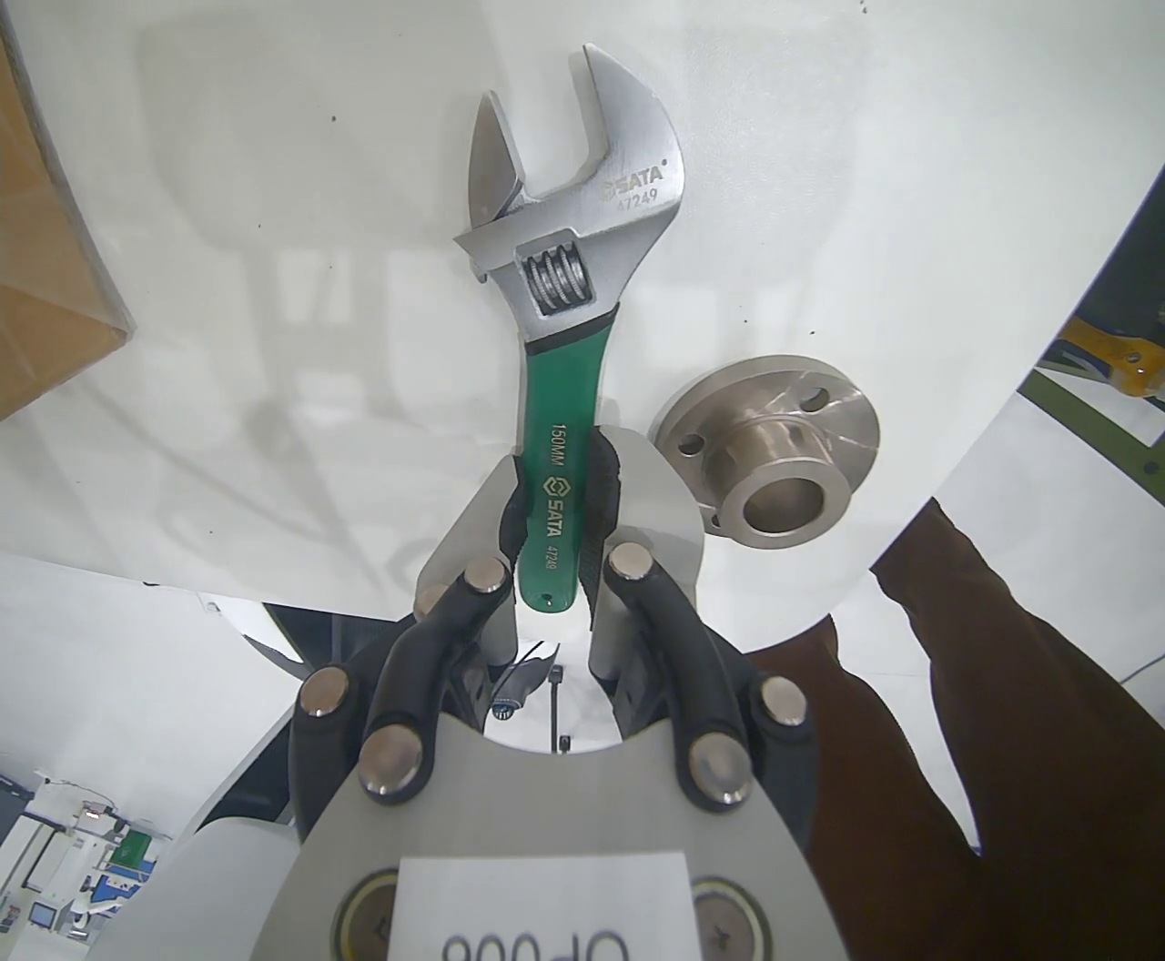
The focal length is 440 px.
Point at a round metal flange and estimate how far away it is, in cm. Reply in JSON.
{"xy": [772, 453], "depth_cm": 9.7}
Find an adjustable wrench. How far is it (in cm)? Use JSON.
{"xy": [570, 267], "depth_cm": 8.6}
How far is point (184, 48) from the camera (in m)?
0.071
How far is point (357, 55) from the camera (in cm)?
7.2
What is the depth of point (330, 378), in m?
0.115
